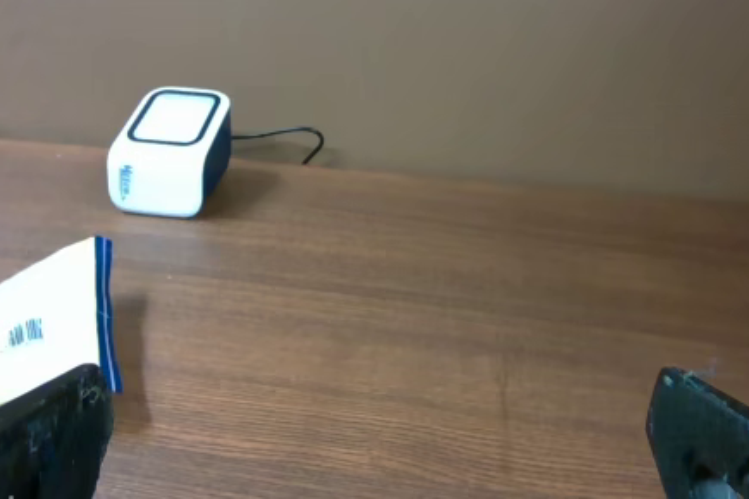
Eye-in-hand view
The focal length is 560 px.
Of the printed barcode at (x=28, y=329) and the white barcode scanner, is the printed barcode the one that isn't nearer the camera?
no
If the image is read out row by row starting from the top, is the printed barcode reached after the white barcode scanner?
yes
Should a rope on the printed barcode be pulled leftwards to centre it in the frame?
no
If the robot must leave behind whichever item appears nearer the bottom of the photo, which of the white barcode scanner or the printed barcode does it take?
the white barcode scanner
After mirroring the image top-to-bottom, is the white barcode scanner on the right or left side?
left
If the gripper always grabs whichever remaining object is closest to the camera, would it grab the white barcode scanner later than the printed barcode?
yes
